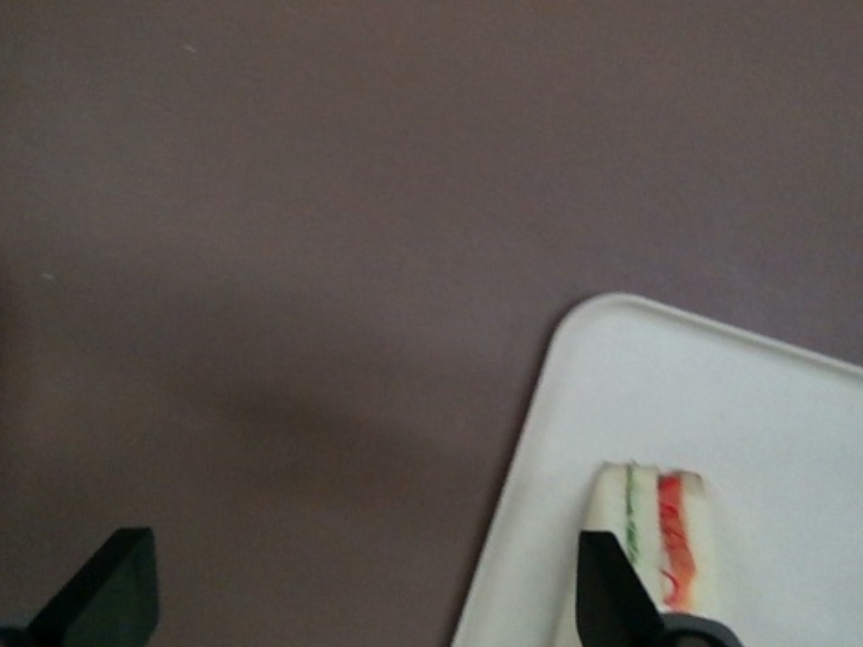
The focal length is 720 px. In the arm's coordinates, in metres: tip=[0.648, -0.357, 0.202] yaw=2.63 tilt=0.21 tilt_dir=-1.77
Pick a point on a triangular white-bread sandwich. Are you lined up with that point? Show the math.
Triangular white-bread sandwich: at (653, 526)
Where the gripper would land: (426, 428)
Error right in the picture ≈ 0.108 m
Error up in the picture ≈ -0.045 m
Picture right, in the arm's axes = (cos(yaw), sin(yaw)) = (cos(2.63), sin(2.63)) = (-0.872, 0.490)
Picture up, in the arm's axes = (-sin(yaw), cos(yaw)) = (-0.490, -0.872)
Move = error right × picture right + error up × picture up = 0.108 × (-0.872, 0.490) + (-0.045) × (-0.490, -0.872) = (-0.072, 0.092) m
New position = tip + move = (0.648, -0.357) + (-0.072, 0.092) = (0.576, -0.265) m
Length of the move = √((-0.072)² + 0.092²) = 0.117 m
Lined up (within 0.02 m)? 0.117 ≥ 0.02, so no
